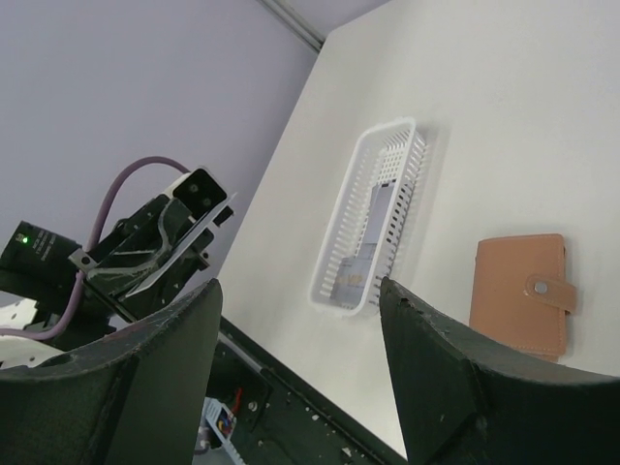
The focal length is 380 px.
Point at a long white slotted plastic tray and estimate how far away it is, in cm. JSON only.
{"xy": [388, 155], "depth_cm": 55.5}
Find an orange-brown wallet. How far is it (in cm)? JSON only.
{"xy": [524, 297], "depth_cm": 32.2}
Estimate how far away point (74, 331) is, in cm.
36.9
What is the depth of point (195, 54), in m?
0.821
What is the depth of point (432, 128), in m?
0.516
